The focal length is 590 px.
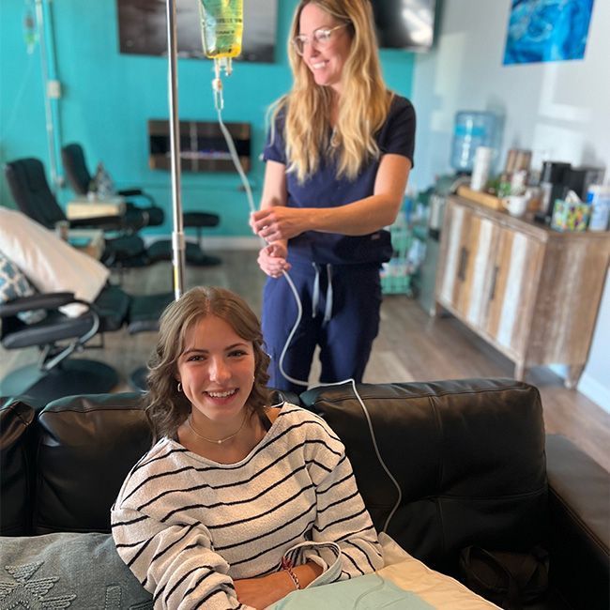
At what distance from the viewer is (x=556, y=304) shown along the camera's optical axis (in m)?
2.82

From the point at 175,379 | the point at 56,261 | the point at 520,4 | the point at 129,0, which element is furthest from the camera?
the point at 129,0

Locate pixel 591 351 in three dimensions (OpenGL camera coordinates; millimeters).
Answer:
(1406, -228, -2906)

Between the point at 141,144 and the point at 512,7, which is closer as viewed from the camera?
the point at 512,7

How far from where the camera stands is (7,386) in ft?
9.05

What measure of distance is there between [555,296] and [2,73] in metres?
4.36

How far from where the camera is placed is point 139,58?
4.73m

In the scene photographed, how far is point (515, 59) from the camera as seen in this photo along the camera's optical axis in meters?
3.53

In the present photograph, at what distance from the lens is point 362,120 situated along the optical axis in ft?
4.66

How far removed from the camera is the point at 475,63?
4.05 metres

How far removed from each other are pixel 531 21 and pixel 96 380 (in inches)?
119

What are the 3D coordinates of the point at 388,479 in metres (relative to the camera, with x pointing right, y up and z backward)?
(0.18, -0.37, -1.27)

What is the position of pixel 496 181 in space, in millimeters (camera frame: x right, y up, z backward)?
(1105, 710, -3412)

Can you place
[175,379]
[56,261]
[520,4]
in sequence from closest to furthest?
[175,379]
[56,261]
[520,4]

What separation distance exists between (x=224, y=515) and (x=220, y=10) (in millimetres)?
973

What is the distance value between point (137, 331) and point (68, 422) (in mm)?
1499

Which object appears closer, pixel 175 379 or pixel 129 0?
pixel 175 379

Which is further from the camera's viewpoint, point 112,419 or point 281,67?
point 281,67

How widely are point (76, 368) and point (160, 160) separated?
101 inches

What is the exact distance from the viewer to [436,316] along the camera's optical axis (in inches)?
153

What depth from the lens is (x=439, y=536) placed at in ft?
4.25

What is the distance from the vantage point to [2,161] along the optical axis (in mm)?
4875

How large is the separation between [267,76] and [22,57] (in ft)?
6.28
